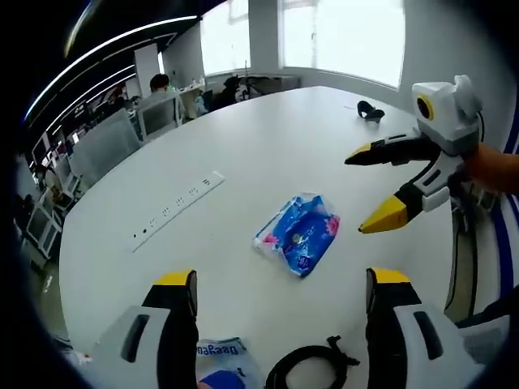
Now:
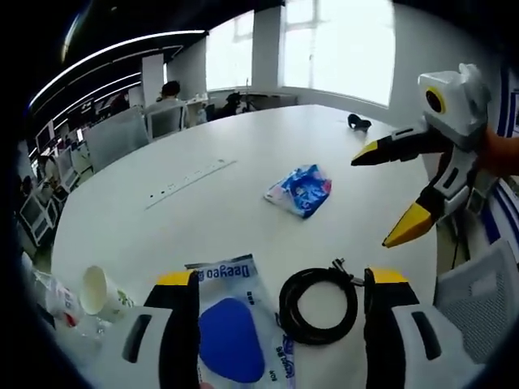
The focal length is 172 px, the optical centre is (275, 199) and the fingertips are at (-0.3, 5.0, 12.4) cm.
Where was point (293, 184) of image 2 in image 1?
[289, 228]
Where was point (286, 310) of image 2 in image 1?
[275, 382]
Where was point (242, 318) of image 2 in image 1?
[235, 386]
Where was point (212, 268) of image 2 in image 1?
[202, 346]
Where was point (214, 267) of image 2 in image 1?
[203, 345]
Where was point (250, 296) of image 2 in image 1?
[241, 371]
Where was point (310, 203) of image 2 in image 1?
[310, 258]
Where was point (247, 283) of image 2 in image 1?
[237, 359]
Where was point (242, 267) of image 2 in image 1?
[229, 347]
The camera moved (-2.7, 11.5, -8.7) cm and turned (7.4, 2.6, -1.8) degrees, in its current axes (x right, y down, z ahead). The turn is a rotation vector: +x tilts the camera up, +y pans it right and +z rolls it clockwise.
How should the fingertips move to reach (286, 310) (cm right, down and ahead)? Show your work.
In image 1: (275, 382)
Lens distortion: too large to triangulate
Estimated depth: about 16.8 cm
Right of the camera: about 1.2 cm
Down from the camera: about 12.7 cm
From the fingertips = (right, down, depth) - fingertips = (1.2, 12.7, 16.8) - (-0.3, 5.0, 12.4) = (1.5, 7.7, 4.4) cm
Would closing now pinch that exact spot? no
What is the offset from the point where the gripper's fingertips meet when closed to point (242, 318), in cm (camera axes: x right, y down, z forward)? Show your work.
In image 1: (235, 386)
Lens distortion: too large to triangulate
Estimated depth: about 16.3 cm
Right of the camera: about -3.9 cm
Down from the camera: about 13.8 cm
From the fingertips = (right, down, depth) - fingertips = (-3.9, 13.8, 16.3) - (-0.3, 5.0, 12.4) = (-3.6, 8.8, 3.9) cm
Would closing now pinch that exact spot? no
